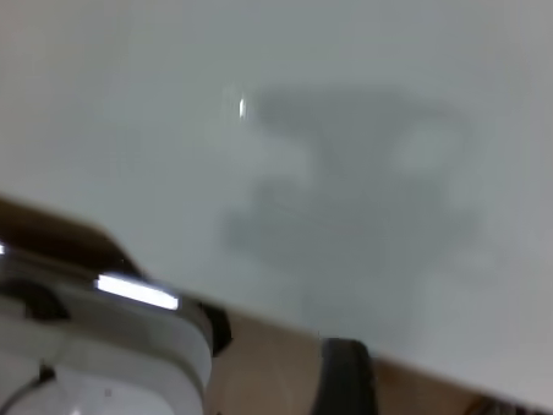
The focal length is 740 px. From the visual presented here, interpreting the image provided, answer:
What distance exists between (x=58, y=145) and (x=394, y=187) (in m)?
0.223

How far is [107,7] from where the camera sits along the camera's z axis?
47.4 cm

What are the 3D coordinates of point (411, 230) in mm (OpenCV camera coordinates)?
(90, 15, 501)

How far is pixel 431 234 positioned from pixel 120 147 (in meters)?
0.214

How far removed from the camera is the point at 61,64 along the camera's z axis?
477 mm

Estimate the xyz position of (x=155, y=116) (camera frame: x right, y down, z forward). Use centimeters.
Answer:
(-7.9, -5.9, 48.4)

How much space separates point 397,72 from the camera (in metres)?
0.489

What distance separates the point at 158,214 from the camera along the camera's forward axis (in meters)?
0.491

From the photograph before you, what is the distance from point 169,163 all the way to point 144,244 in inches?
2.22

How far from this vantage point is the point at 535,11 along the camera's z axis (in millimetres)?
489

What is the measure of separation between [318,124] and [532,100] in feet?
0.463

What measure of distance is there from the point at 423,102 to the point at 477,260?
0.367 feet

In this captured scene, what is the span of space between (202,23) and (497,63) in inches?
7.64

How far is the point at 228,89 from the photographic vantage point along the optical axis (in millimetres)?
484

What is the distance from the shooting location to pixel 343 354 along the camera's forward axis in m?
0.118

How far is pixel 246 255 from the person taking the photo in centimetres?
49.7

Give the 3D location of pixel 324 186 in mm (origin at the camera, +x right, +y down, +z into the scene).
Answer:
(32, -14, 495)

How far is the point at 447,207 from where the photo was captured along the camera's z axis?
50.1 centimetres
